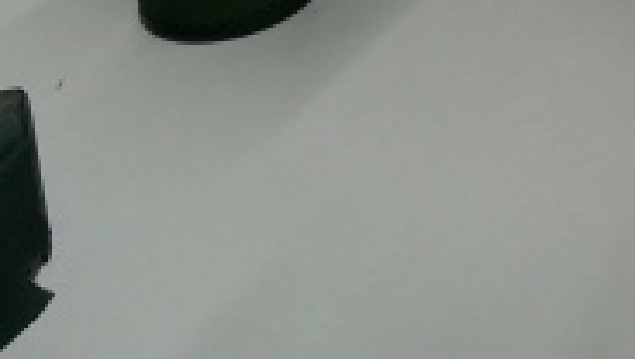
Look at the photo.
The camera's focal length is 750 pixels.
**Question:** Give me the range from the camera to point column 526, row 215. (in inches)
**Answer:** 8.2 in.

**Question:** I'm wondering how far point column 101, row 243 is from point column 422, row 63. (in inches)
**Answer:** 5.0 in.

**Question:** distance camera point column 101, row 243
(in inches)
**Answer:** 9.1 in.

